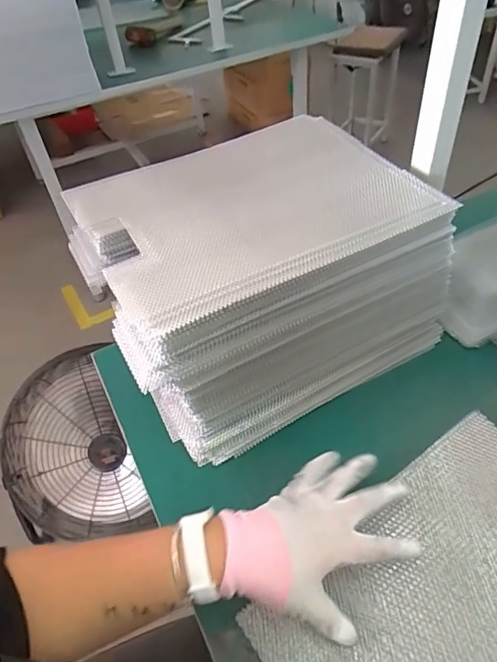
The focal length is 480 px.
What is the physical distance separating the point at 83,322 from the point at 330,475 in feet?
5.89

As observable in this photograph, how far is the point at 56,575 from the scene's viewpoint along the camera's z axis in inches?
15.12

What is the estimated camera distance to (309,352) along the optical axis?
50.5 centimetres

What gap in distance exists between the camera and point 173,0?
1.76m

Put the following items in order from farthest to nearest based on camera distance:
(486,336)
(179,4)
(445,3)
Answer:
(179,4) > (486,336) > (445,3)

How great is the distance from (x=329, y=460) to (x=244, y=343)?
0.15 metres

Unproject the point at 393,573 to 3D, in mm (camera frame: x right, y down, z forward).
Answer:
(130, 218, 432)

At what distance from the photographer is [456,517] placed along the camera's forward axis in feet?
1.51

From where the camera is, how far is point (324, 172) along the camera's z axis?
0.61 m

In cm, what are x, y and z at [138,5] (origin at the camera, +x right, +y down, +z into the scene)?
(-45.0, -134.1, 197.2)

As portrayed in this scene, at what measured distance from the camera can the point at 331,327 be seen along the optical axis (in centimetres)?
49.6

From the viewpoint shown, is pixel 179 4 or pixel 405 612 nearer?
pixel 405 612

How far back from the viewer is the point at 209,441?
51.3 cm

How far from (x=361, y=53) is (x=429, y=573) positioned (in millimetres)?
2101

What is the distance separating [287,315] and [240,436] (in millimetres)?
151

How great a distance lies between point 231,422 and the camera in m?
0.51

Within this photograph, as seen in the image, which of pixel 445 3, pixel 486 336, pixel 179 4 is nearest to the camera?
pixel 445 3

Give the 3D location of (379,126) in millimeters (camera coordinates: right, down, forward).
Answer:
(626, -975, 2266)

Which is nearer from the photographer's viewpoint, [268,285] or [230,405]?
[268,285]

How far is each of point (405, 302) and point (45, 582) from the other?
436 mm

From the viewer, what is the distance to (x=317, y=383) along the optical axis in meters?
0.55

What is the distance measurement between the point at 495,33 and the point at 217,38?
5.222 ft

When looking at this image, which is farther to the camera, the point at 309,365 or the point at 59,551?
the point at 309,365
